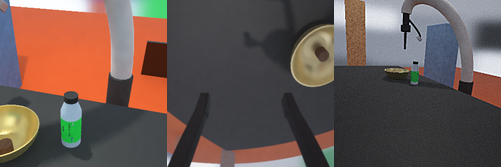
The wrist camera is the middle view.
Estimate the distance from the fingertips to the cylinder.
24.9 centimeters
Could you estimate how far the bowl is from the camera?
29.6 centimeters
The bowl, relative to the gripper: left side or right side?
Right
